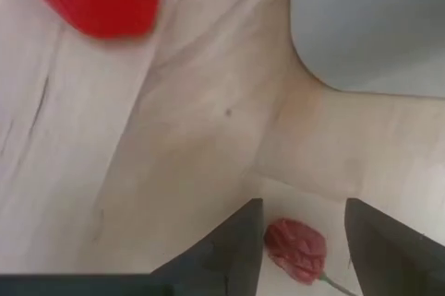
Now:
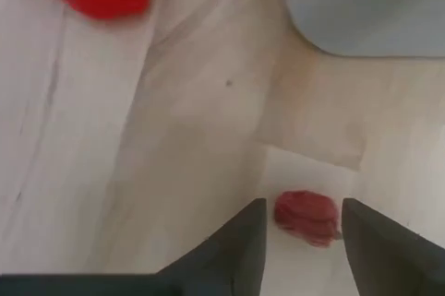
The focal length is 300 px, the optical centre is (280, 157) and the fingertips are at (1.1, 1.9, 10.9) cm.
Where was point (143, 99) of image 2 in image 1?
[140, 118]
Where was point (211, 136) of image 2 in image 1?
[207, 162]
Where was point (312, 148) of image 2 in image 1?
[310, 182]
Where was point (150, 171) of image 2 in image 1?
[140, 194]
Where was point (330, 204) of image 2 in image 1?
[322, 241]
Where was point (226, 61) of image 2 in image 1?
[227, 89]
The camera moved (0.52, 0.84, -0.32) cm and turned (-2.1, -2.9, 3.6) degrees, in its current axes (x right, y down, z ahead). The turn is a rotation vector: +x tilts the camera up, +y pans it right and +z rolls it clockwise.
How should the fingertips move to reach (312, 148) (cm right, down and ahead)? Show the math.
In image 1: (310, 182)
Lens distortion: small
With the camera's turn undone = (310, 182) rotated by (2.1, 2.9, -3.6) degrees = (327, 169)
Disparity in y = 169 - 148 = 21 px
Pixels from centre = 169 - 157 = 12 px
Depth = (focal length · move down - pixels from centre · move ahead) / disparity = (300 · 0.84 - 12 · (-0.32)) / 21 = (252 - (-3.84)) / 21 = 255.84 / 21 = 12.2 cm
Right of the camera = (x - centre x) · depth / focal length = (312 - 280) · 12.2 / 300 = 1.3 cm
Down from the camera = (y - centre y) · depth / focal length = (148 - 157) · 12.2 / 300 = -0.4 cm
Offset = (right, down, depth) - fingertips = (1.3, -0.4, 12.2) - (1.1, 1.9, 10.9) = (0.2, -2.3, 1.3) cm
Between the fingers? no
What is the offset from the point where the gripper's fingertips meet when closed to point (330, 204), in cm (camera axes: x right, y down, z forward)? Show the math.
In image 1: (322, 241)
Lens distortion: small
With the camera's turn undone = (322, 241) rotated by (2.1, 2.9, -3.6) degrees = (342, 227)
Disparity in y = 227 - 204 = 23 px
Pixels from centre = 227 - 157 = 70 px
Depth = (focal length · move down - pixels from centre · move ahead) / disparity = (300 · 0.84 - 70 · (-0.32)) / 23 = (252 - (-22.4)) / 23 = 274.4 / 23 = 11.9 cm
Right of the camera = (x - centre x) · depth / focal length = (330 - 280) · 11.9 / 300 = 2.0 cm
Down from the camera = (y - centre y) · depth / focal length = (204 - 157) · 11.9 / 300 = 1.9 cm
Offset = (right, down, depth) - fingertips = (2.0, 1.9, 11.9) - (1.1, 1.9, 10.9) = (0.9, 0.0, 1.0) cm
Between the fingers? maybe
